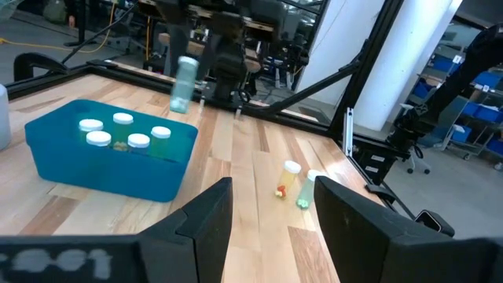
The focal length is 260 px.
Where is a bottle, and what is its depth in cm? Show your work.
Position in the image: (187, 63)
Opposite edges: (176, 83), (194, 87)
Size in the image = sqrt((194 - 176)^2 + (87 - 83)^2) = 18 px
True size: about 2.2 cm
Depth = focal length * true size / size in the image = 260 * 2.2 / 18 = 31.8 cm
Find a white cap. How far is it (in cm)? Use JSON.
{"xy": [98, 137], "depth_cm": 31.3}
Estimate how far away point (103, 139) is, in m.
0.313
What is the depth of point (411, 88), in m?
4.359
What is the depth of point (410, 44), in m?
3.882
